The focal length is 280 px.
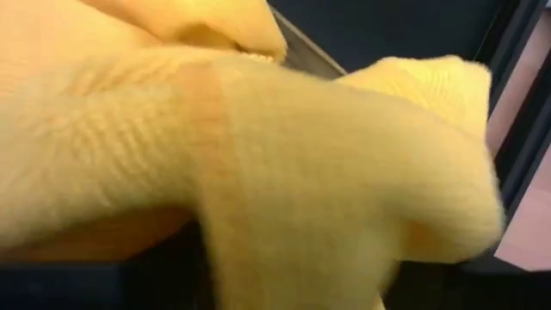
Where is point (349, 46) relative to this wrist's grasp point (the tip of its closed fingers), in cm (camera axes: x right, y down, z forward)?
(4.6, -10.3, 10.4)

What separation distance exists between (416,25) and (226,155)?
223 mm

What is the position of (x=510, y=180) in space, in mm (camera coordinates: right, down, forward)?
(179, 18, 212)

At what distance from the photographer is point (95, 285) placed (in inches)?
1.40

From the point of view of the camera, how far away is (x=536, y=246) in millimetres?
222

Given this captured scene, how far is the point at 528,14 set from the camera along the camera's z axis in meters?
0.201

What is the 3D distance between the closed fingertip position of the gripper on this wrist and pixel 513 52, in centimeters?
20.9

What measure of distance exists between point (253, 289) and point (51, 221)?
4.3cm

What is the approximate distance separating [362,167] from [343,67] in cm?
17.7

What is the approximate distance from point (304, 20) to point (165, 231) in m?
0.193

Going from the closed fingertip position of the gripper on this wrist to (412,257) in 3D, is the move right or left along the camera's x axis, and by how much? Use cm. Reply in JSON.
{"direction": "right", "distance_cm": 2.2}

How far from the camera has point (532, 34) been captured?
204mm

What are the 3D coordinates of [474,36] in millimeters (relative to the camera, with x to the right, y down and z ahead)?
(158, -95, 219)

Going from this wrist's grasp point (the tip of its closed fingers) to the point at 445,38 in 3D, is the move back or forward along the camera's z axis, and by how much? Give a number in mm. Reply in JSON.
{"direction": "forward", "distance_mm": 107}

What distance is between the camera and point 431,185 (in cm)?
5.5

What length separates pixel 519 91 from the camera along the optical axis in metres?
0.209

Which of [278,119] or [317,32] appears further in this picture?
[317,32]

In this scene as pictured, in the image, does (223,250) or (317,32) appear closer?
(223,250)

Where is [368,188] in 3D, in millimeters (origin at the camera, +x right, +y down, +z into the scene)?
(18, 6, 56)

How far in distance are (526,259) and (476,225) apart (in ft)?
0.783

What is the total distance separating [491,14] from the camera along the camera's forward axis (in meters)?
0.218

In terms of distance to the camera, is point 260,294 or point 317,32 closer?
point 260,294

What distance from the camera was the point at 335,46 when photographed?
8.37 inches

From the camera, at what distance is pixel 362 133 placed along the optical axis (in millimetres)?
55
